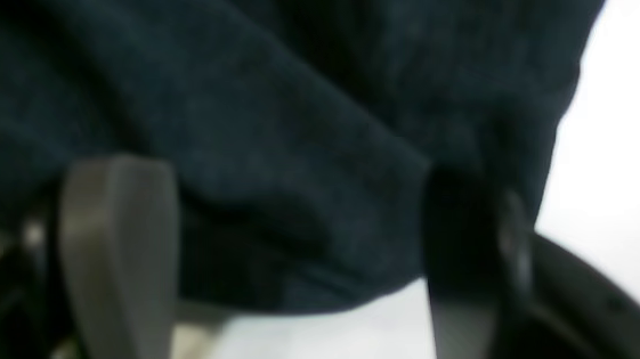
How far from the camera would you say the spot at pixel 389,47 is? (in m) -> ~0.142 meters.
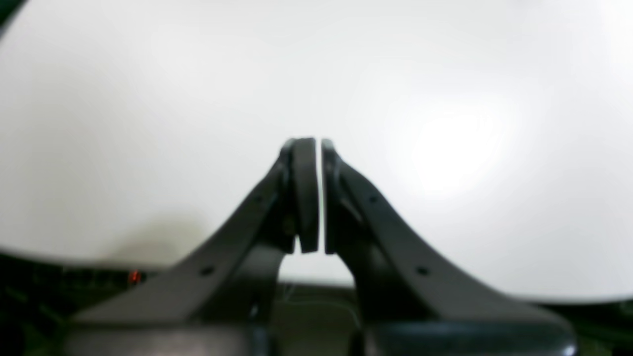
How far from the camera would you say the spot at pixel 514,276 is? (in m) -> ~0.197 meters.
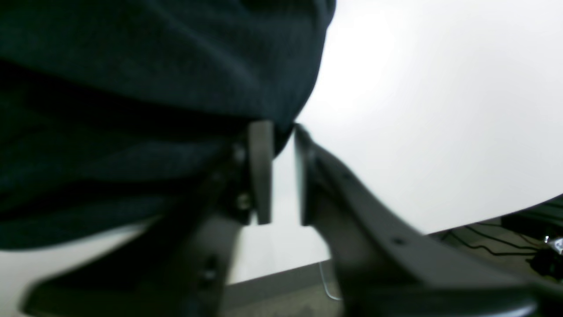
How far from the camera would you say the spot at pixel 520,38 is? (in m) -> ~0.199 meters.
